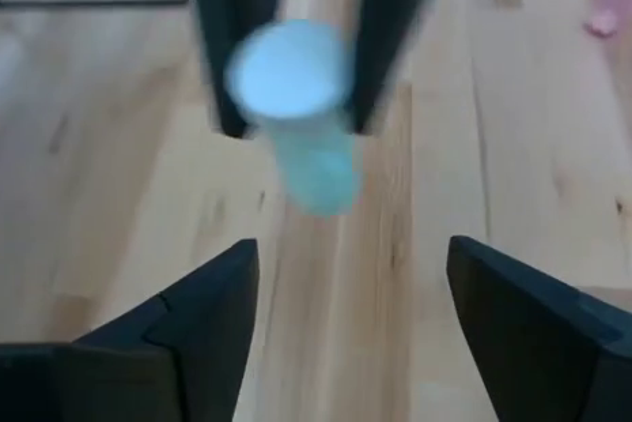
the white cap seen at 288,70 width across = 3 centimetres
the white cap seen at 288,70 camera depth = 10 centimetres
